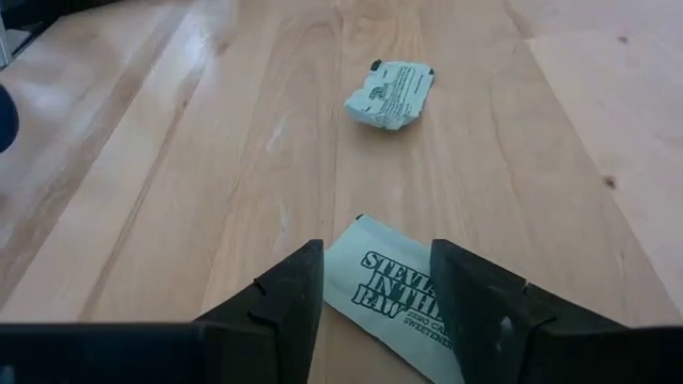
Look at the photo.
[INFO] Image vertical correction to aim the gripper at the table sachet near (400,299): down
